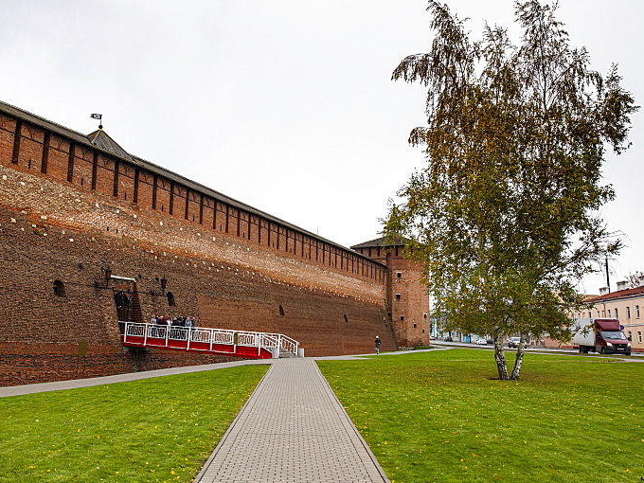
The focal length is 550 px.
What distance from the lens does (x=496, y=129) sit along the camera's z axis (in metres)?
18.1

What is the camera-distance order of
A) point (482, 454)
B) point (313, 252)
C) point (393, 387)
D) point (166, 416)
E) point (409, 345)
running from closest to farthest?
point (482, 454) → point (166, 416) → point (393, 387) → point (313, 252) → point (409, 345)

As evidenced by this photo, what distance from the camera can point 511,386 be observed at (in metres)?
16.2

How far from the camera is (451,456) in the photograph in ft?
25.8

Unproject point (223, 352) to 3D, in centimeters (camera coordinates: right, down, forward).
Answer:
(-418, 473, 2291)

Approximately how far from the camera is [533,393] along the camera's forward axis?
1472 centimetres

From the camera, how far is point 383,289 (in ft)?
167

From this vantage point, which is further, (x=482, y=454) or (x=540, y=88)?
(x=540, y=88)

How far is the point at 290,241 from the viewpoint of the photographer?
35.4 m

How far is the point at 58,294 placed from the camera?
58.7 feet

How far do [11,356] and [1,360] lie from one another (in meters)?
0.38

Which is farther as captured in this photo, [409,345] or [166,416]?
[409,345]

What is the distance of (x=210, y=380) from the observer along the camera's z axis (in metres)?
16.0

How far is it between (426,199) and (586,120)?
557 cm

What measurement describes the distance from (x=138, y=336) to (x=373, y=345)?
27.7 meters

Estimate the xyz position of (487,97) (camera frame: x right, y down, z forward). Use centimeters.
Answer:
(539, -476, 1872)

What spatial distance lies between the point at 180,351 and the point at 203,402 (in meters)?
11.2

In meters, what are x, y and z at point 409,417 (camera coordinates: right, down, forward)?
(1.65, 3.36, 10.69)

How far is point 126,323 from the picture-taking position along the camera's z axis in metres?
20.6

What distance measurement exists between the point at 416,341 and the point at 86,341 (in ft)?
131

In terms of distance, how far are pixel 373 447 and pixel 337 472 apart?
5.27 feet

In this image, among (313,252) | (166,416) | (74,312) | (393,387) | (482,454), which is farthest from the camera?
(313,252)
